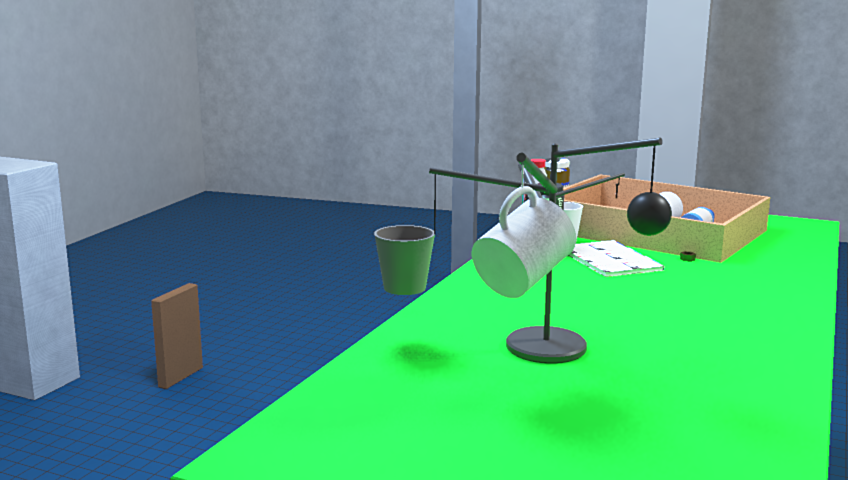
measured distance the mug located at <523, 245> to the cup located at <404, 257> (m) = 0.22
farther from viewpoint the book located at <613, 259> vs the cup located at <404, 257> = book
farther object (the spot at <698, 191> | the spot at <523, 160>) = spot at <698, 191>
